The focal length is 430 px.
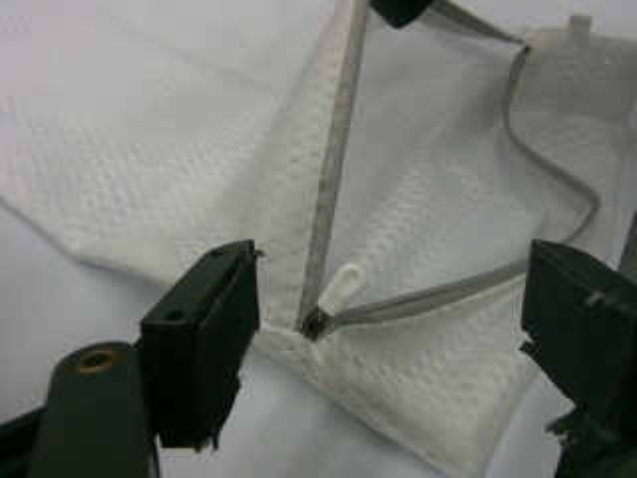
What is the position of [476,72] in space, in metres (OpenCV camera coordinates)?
(0.103, -0.108, 0.271)

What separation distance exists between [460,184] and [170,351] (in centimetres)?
17.9

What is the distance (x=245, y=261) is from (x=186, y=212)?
0.412 ft

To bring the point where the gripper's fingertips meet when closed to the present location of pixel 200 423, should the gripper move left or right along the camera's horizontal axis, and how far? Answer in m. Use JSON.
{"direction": "left", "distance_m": 0.039}

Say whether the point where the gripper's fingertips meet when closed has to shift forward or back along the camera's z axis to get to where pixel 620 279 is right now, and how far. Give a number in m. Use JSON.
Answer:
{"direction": "back", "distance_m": 0.039}

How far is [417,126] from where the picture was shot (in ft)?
0.801

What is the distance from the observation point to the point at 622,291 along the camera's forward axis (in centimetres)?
6.9

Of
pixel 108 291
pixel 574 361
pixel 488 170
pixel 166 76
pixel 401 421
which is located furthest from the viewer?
pixel 166 76

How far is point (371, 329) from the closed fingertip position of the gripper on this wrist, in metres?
0.057

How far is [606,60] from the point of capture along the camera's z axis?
9.41 inches

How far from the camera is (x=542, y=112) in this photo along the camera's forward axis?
25.2 cm

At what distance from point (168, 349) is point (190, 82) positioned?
0.773 feet

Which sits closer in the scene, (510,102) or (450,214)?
(450,214)

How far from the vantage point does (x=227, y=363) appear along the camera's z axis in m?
0.080

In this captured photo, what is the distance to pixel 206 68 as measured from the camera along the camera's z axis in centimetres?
27.8

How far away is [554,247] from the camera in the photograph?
87mm

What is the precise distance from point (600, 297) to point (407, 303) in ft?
0.322

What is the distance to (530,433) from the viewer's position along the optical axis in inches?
5.90

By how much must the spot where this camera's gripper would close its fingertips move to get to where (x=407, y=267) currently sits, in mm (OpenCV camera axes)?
(18, 5, 72)

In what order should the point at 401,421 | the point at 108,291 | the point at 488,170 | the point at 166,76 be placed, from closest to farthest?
the point at 401,421, the point at 108,291, the point at 488,170, the point at 166,76

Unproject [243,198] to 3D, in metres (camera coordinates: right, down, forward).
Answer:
(-0.035, -0.020, 0.213)

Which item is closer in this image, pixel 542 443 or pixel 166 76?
pixel 542 443

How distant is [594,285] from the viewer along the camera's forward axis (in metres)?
0.071

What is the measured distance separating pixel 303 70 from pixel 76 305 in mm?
190

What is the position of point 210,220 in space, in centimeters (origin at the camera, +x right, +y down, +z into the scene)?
(-5.0, -0.9, 20.5)

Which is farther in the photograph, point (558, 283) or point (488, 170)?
point (488, 170)

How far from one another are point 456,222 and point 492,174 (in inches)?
1.65
